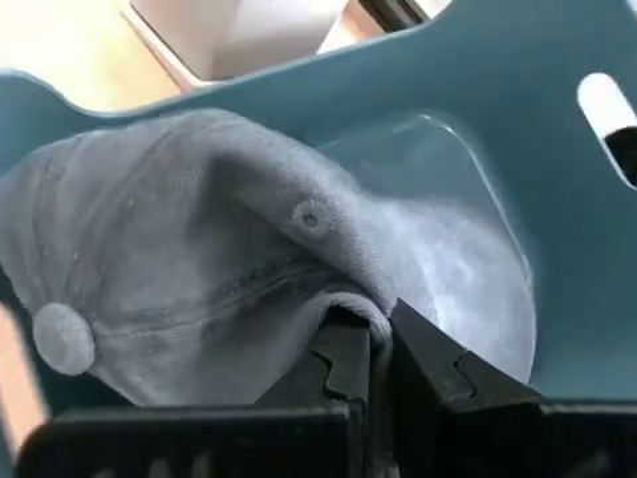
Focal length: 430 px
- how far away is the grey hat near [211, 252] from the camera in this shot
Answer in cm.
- 11.3 centimeters
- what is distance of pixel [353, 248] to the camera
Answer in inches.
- 3.7 inches
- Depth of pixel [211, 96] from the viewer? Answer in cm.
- 18.5 centimeters
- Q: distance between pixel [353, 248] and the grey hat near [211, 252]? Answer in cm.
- 4.0 centimeters
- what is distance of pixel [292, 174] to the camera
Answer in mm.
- 101 millimeters
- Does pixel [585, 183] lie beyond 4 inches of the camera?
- yes
